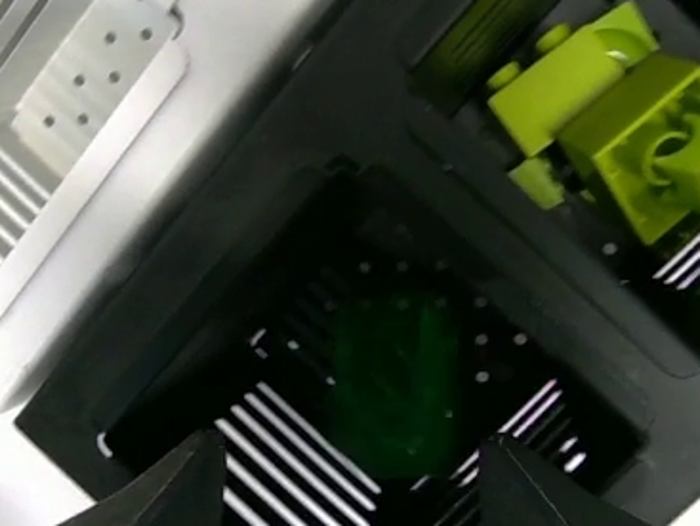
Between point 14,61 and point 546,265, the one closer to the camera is point 546,265.
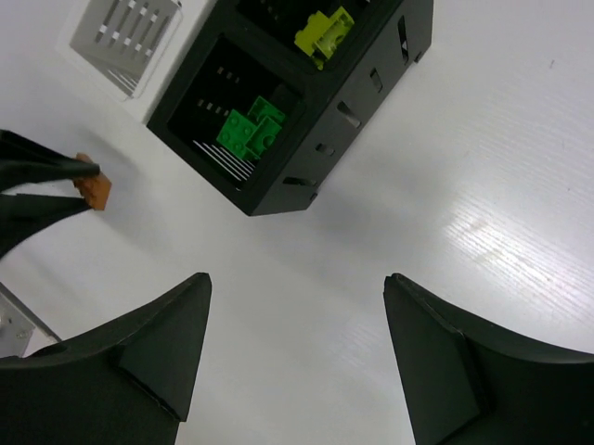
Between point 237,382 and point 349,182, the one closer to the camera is point 349,182.
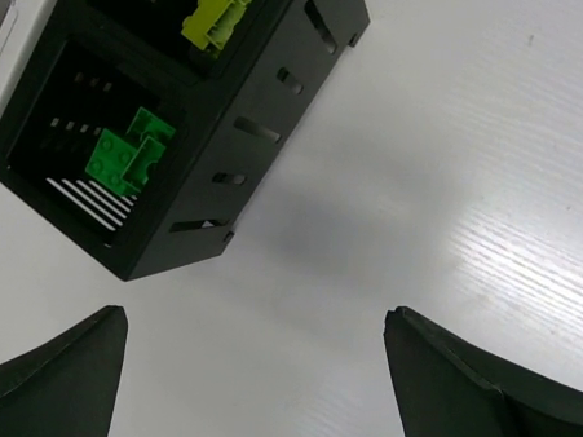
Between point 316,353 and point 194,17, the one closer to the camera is point 194,17.
